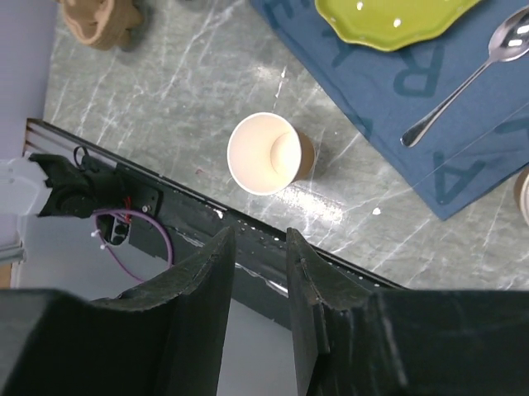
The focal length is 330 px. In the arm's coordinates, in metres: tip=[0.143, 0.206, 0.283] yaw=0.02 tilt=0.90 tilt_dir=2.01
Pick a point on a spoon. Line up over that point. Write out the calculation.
Spoon: pixel (509, 40)
Where the gripper would land: (371, 196)
Error right in the image ~ 0.128 m
Error up in the image ~ 0.155 m
Image right, in the arm's axes = (cos(yaw), sin(yaw)) = (cos(0.02), sin(0.02)) = (1.000, 0.020)
Image up, in the arm's axes = (-sin(yaw), cos(yaw)) = (-0.020, 1.000)
Move = error right * image right + error up * image up = 0.128 * (1.000, 0.020) + 0.155 * (-0.020, 1.000) = (0.125, 0.158) m
Goal = tip + move = (0.143, 0.206) + (0.125, 0.158) = (0.268, 0.364) m
Distance to move = sqrt(0.125**2 + 0.158**2) = 0.201 m
Lined up to begin with (within 0.02 m)? 0.201 >= 0.02, so no
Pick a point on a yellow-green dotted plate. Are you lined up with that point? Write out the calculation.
Yellow-green dotted plate: pixel (386, 25)
Where the gripper would land: (371, 196)
Error right in the image ~ 0.015 m
Error up in the image ~ 0.194 m
Image right, in the arm's axes = (cos(yaw), sin(yaw)) = (cos(0.02), sin(0.02)) = (1.000, 0.020)
Image up, in the arm's axes = (-sin(yaw), cos(yaw)) = (-0.020, 1.000)
Move = error right * image right + error up * image up = 0.015 * (1.000, 0.020) + 0.194 * (-0.020, 1.000) = (0.011, 0.194) m
Goal = tip + move = (0.143, 0.206) + (0.011, 0.194) = (0.154, 0.400) m
Distance to move = sqrt(0.011**2 + 0.194**2) = 0.194 m
Lined up (within 0.02 m)? 0.194 >= 0.02, so no
